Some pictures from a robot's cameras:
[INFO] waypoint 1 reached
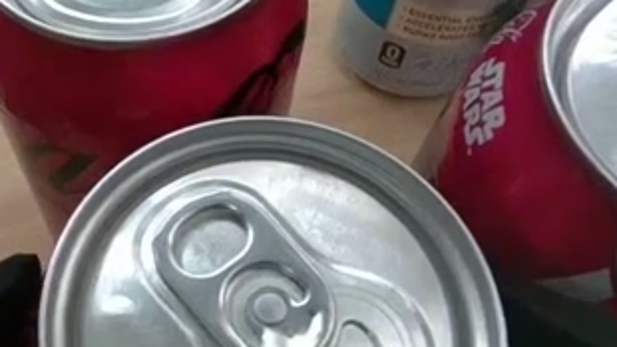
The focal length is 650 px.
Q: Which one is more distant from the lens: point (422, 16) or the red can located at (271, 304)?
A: That's point (422, 16).
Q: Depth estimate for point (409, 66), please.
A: Depth: 0.233 m.
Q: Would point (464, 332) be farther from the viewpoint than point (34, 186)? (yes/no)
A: no
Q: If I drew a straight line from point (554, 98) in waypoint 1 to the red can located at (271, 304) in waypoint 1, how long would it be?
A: Close to 0.051 m.
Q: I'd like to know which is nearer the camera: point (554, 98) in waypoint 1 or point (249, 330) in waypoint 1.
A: Point (249, 330) in waypoint 1 is nearer the lens.
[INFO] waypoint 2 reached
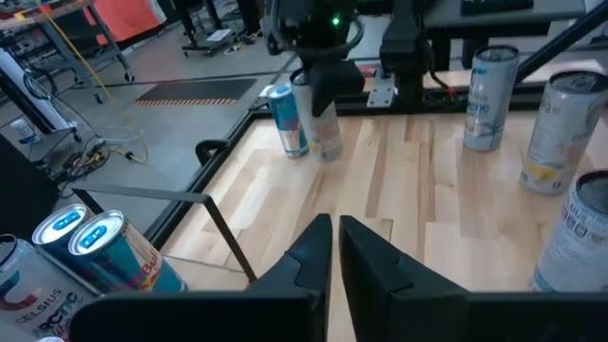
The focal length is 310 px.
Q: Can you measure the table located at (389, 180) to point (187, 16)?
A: The distance is about 4.499 m.
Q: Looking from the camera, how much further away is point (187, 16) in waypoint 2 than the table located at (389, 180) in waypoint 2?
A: 3.578 m.
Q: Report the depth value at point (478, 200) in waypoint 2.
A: Its depth is about 0.434 m.
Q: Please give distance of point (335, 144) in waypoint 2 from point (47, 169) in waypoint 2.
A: Straight line: 3.002 m.
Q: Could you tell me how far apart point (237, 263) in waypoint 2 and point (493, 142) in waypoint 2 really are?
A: Best guess: 0.441 m.
